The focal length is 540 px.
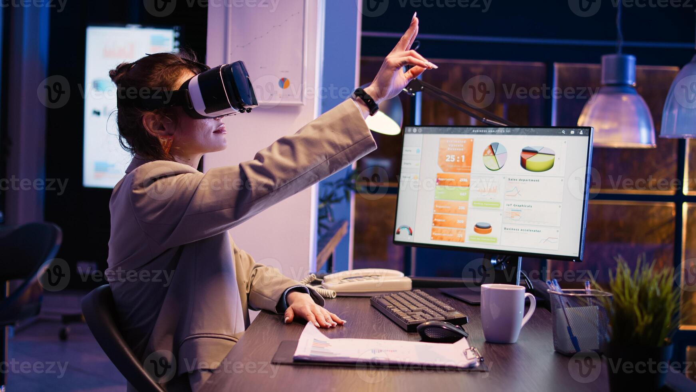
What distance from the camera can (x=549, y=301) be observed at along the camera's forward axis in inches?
56.4

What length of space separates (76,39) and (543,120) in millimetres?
3863

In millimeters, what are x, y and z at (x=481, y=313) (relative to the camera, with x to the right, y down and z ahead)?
(271, 239, 1109)

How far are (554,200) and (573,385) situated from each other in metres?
0.64

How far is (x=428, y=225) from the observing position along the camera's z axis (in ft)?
5.11

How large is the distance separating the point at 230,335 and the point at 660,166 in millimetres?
4479

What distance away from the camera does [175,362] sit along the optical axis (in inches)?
44.5

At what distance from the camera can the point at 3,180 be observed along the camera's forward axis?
4.27m

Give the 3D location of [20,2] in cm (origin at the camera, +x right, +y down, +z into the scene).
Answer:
(-255, -151, 424)

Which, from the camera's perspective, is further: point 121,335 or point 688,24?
point 688,24

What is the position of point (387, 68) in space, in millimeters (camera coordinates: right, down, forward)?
(82, -267, 1140)

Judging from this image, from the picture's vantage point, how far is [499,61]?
4441 mm

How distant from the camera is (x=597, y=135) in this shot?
8.48ft

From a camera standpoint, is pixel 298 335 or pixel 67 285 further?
pixel 67 285

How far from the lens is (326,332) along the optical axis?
1.11 metres

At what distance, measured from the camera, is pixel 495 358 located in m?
0.97

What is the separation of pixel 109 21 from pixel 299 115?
9.19 feet

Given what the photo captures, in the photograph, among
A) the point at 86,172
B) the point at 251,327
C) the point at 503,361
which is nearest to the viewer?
the point at 503,361

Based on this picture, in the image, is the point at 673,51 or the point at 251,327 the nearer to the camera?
the point at 251,327

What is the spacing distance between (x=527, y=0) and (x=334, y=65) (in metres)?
1.74

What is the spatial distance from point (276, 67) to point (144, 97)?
102 centimetres

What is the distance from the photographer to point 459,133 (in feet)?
5.05

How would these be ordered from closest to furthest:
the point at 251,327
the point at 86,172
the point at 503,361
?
the point at 503,361
the point at 251,327
the point at 86,172
